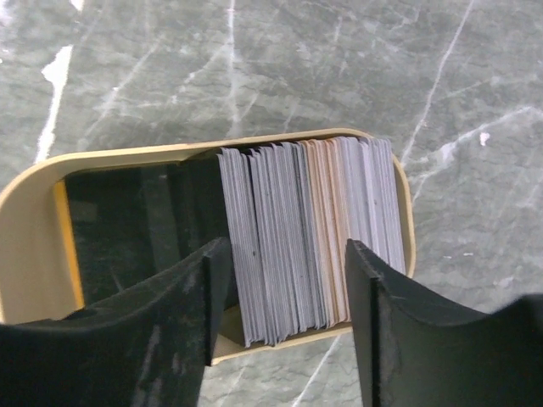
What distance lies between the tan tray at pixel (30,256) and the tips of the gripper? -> ~112 millimeters
